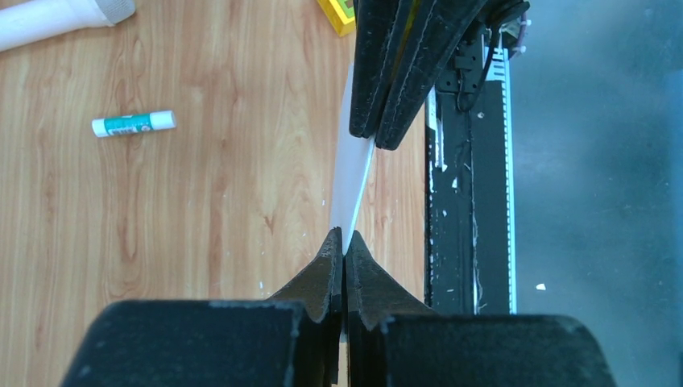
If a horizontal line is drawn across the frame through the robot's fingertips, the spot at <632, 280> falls below it.
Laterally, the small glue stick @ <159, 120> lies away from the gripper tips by 21.1 cm to the left.
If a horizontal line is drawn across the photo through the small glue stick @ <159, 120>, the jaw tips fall below it.
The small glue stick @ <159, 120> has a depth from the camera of 39.0 cm.
